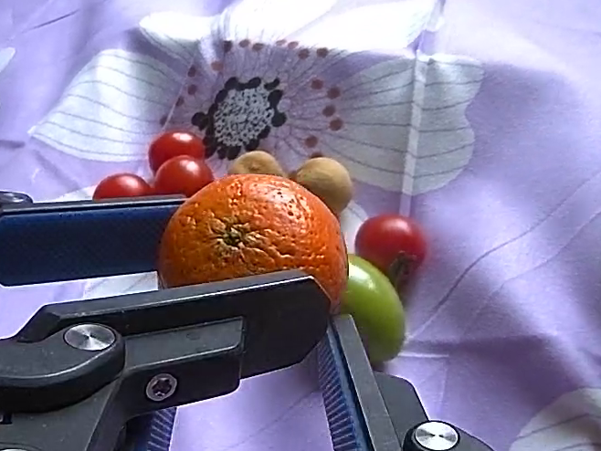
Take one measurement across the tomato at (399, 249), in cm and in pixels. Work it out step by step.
Actual size ≈ 2.7 cm
Edge pixels: (366, 221), (419, 266)
Size in pixels = sqrt((419 - 366)^2 + (266 - 221)^2) = 70 px
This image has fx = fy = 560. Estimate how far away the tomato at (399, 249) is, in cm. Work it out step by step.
Depth = focal length * actual size / size in pixels = 560 * 2.7 / 70 = 21.6 cm
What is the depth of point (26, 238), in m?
0.117
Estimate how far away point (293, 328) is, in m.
0.097
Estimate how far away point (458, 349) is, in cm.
17.7
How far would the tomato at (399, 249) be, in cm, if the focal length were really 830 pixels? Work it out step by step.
Depth = focal length * actual size / size in pixels = 830 * 2.7 / 70 = 32.0 cm
